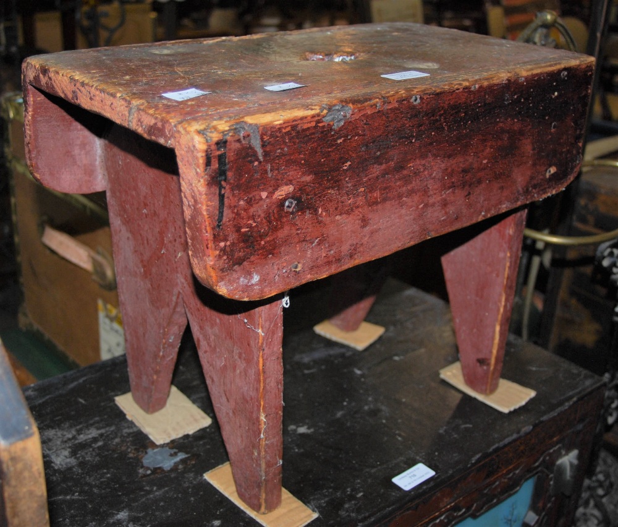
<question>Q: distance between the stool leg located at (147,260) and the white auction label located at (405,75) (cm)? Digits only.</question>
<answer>24.7</answer>
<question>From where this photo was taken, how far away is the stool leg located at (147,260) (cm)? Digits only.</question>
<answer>86.2</answer>
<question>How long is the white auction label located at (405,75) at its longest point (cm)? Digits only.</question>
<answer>3.5</answer>
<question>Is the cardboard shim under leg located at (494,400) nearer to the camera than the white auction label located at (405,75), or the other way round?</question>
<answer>white auction label</answer>
